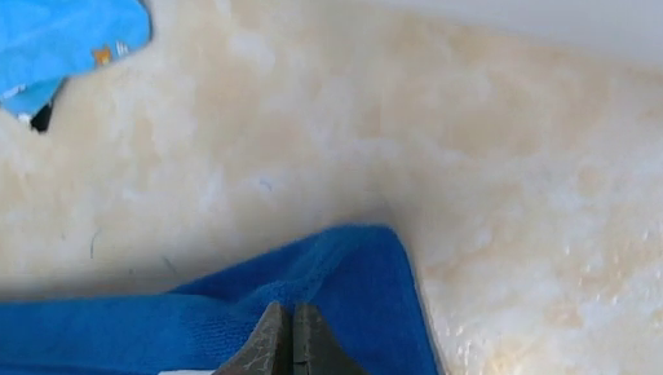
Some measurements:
Tell me if the spot at (308, 114) is nearer to the camera than 100mm.
No
I'm wondering how far the spot at (296, 132) is from the spot at (0, 192). Answer in mm.
~192mm
Estimate the distance between the camera and the spot at (407, 119). Answer in mm.
Somewhere near 218mm.
Along the camera's depth axis, how much farther is the spot at (84, 274) than the spot at (296, 132) (mm)?
My estimate is 53mm.
From the camera's point of view, which is nearer: the spot at (265, 189) or the spot at (0, 192)?
It's the spot at (265, 189).
What is the Euclidean distance between the spot at (308, 114) and the spot at (84, 274) (mm)?
About 154mm, straight-line.
